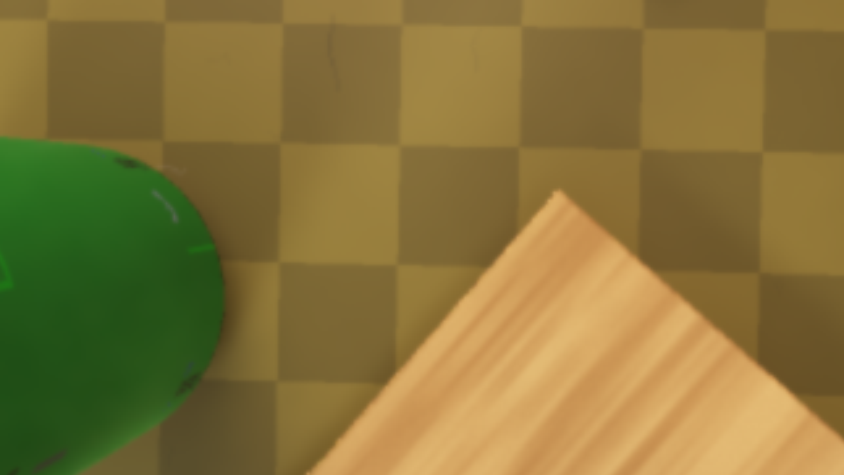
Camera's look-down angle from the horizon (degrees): 84°
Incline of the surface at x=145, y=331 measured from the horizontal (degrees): 90°
